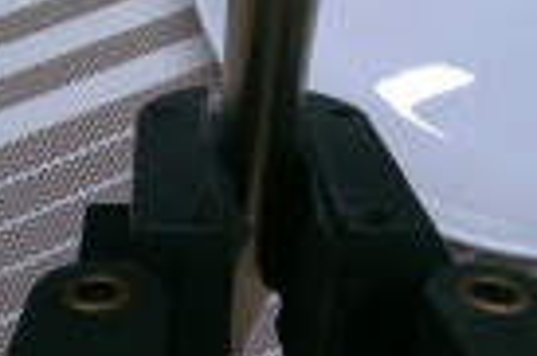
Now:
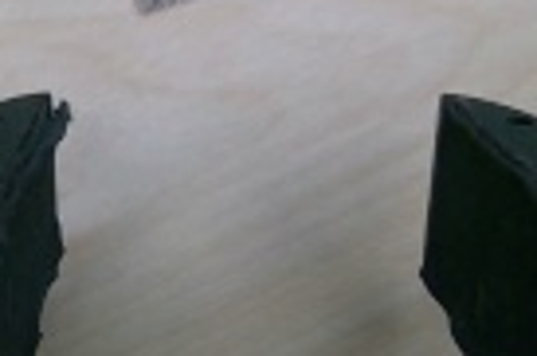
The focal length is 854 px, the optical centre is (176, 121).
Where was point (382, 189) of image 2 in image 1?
out of view
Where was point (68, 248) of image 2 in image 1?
out of view
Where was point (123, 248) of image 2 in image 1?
out of view
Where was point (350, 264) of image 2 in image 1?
out of view
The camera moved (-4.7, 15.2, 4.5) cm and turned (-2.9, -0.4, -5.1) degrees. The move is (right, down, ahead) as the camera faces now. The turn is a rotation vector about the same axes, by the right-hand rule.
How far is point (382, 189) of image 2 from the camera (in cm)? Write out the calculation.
Same point in image 1: out of view, so can't triangulate
Depth by eye ≈ 12.2 cm
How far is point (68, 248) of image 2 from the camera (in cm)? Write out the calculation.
Same point in image 1: out of view, so can't triangulate
Depth by eye ≈ 11.5 cm
